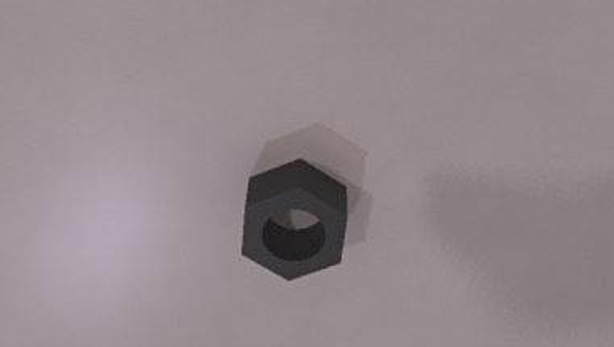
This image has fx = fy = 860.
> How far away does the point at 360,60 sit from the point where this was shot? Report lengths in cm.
20.7
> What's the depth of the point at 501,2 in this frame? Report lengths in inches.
7.8
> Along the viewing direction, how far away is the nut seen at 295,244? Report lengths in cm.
22.9
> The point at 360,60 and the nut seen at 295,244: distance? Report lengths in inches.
2.1
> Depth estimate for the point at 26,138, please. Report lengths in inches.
8.7
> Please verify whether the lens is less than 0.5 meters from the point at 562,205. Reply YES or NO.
YES
